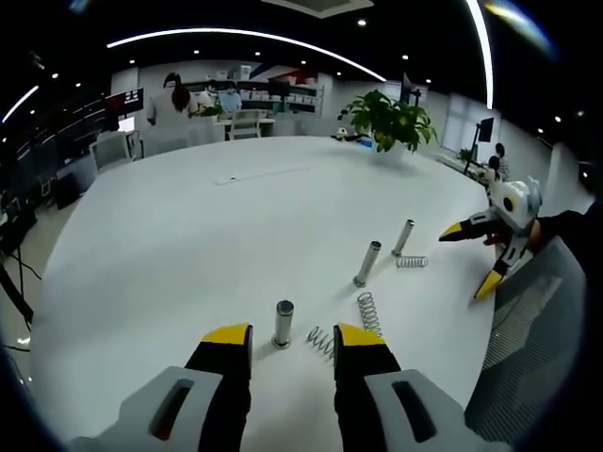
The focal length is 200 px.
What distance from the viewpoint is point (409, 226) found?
24.1cm

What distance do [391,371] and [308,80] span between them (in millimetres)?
7003

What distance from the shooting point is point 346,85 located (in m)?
5.239

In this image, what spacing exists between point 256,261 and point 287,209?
143 mm

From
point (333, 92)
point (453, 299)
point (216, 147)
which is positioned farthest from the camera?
point (333, 92)

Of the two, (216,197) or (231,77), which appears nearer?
(216,197)

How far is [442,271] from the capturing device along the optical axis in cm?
24.6

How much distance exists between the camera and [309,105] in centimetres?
527.0

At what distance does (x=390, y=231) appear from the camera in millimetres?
329

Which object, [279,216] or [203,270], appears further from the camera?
[279,216]

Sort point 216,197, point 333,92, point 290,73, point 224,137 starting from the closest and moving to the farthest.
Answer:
point 216,197 → point 224,137 → point 290,73 → point 333,92

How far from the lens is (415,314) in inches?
7.29

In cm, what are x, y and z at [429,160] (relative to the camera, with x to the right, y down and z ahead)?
(113.5, -63.2, 135.9)

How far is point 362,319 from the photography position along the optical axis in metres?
0.182

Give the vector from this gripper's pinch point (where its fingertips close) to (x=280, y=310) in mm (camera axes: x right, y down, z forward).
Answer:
(-15, -9, 7)

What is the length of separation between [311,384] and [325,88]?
7335mm

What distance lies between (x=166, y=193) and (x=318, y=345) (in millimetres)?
443

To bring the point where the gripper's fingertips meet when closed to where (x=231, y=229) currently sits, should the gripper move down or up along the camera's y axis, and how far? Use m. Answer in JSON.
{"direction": "up", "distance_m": 0.065}

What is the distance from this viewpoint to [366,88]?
190.54 inches

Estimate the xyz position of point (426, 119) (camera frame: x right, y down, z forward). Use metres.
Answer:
(0.520, -0.464, 0.579)

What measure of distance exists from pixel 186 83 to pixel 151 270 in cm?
567.7

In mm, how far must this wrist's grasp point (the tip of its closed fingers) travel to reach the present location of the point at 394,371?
66

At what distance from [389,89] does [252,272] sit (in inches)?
262.51

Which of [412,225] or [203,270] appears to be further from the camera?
[412,225]

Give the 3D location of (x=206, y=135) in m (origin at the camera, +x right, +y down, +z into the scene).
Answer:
(-0.543, -0.591, 0.998)

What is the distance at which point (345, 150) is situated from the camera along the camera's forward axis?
0.955 metres

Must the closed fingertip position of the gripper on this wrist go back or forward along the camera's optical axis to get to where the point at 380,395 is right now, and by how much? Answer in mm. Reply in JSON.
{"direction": "back", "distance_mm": 68}
